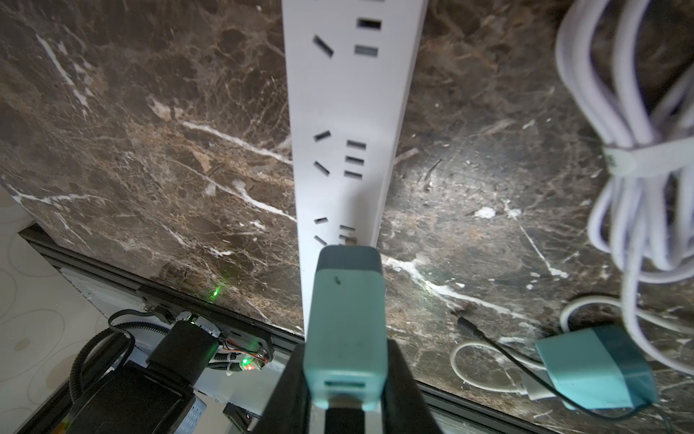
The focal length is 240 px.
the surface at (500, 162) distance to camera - 4 in.
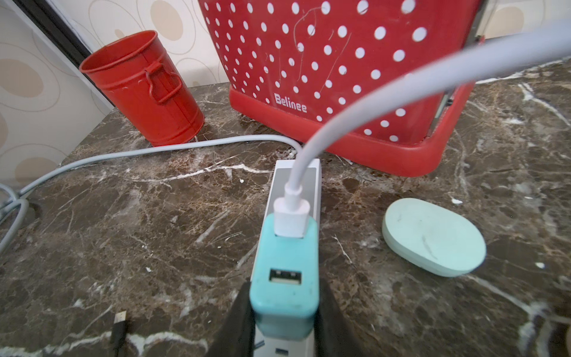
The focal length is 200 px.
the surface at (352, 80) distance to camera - 6 in.
